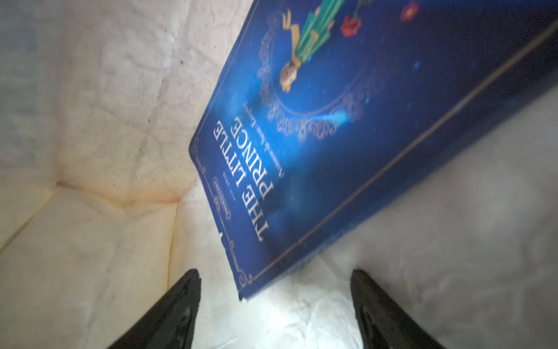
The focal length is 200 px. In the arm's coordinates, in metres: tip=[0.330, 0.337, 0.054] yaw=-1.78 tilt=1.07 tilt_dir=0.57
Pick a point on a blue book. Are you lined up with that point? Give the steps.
Blue book: at (348, 135)
Going straight down, the gripper lands at: (307, 274)
Offset right in the image ≈ 0.036 m
Offset up in the image ≈ 0.062 m
Image right, in the arm's axes = (cos(yaw), sin(yaw)) = (cos(-1.78), sin(-1.78)) = (-0.208, -0.978)
Image up, in the arm's axes = (-sin(yaw), cos(yaw)) = (0.978, -0.208)
Move = offset right × image right + offset up × image up = 0.036 × (-0.208, -0.978) + 0.062 × (0.978, -0.208) = (0.053, -0.048) m
New position = tip + move = (0.330, 0.337) + (0.053, -0.048) = (0.383, 0.289) m
Distance to move = √(0.053² + (-0.048)²) = 0.072 m
Lined up (within 0.02 m)? 0.072 ≥ 0.02, so no
